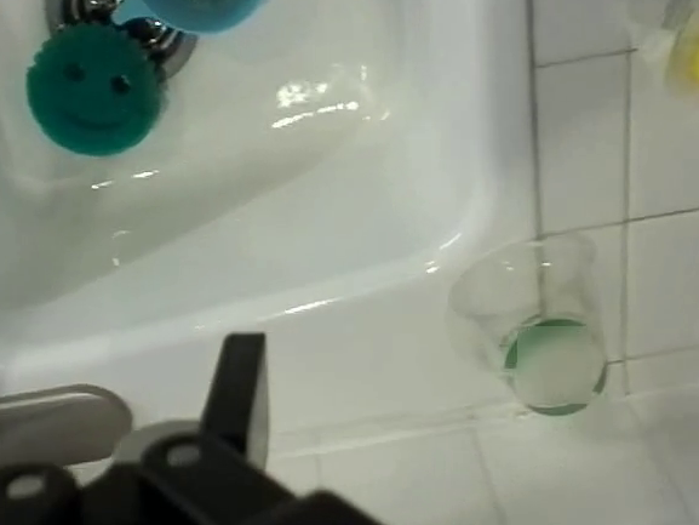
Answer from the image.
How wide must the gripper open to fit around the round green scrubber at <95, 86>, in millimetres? 97 millimetres
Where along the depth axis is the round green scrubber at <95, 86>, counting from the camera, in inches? 26.2 inches
